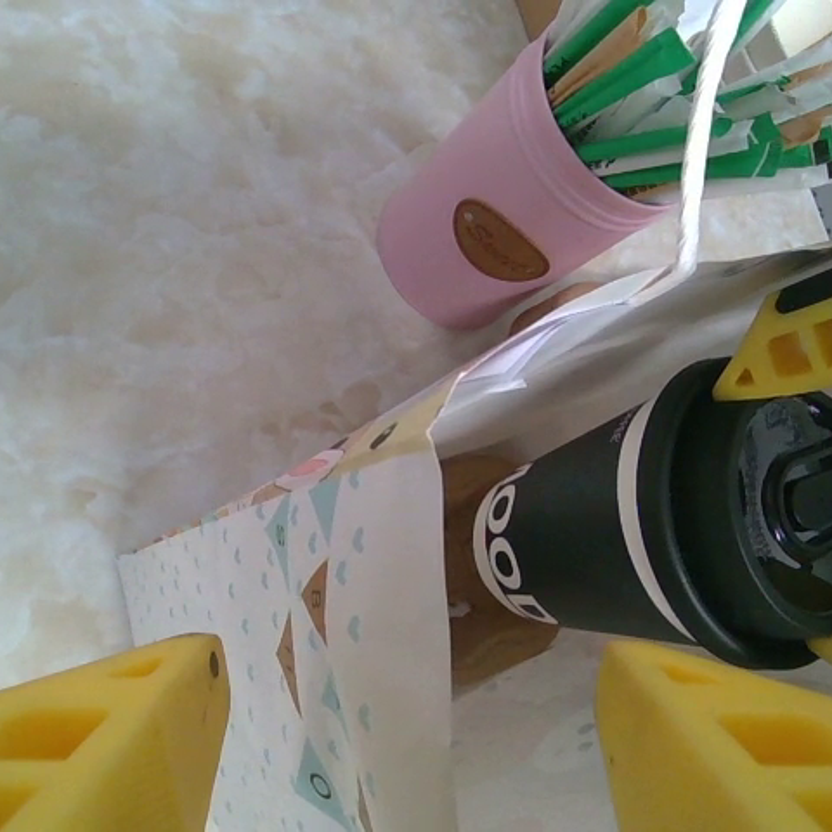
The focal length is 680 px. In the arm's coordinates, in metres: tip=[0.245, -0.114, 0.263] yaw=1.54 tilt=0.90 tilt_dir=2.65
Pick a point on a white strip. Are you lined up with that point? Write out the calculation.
White strip: at (630, 451)
Spot straight below the gripper: (411, 670)
Error right in the image ≈ 0.095 m
Error up in the image ≈ 0.057 m
Image right, in the arm's axes = (cos(yaw), sin(yaw)) = (cos(1.54), sin(1.54)) = (0.031, 1.000)
Image up, in the arm's axes = (-sin(yaw), cos(yaw)) = (-1.000, 0.031)
Move = error right × image right + error up × image up = 0.095 × (0.031, 1.000) + 0.057 × (-1.000, 0.031) = (-0.054, 0.097) m
Target = tip + move = (0.245, -0.114) + (-0.054, 0.097) = (0.191, -0.017) m
Distance to move = √((-0.054)² + 0.097²) = 0.111 m
Lined up (within 0.02 m)? 0.111 ≥ 0.02, so no
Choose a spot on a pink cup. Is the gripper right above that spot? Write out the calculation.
Pink cup: at (507, 212)
Spot straight below the gripper: (411, 670)
Error right in the image ≈ 0.128 m
Error up in the image ≈ 0.204 m
Image right, in the arm's axes = (cos(yaw), sin(yaw)) = (cos(1.54), sin(1.54)) = (0.031, 1.000)
Image up, in the arm's axes = (-sin(yaw), cos(yaw)) = (-1.000, 0.031)
Move = error right × image right + error up × image up = 0.128 × (0.031, 1.000) + 0.204 × (-1.000, 0.031) = (-0.200, 0.134) m
Target = tip + move = (0.245, -0.114) + (-0.200, 0.134) = (0.045, 0.020) m
Distance to move = √((-0.200)² + 0.134²) = 0.241 m
Lined up (within 0.02 m)? 0.241 ≥ 0.02, so no
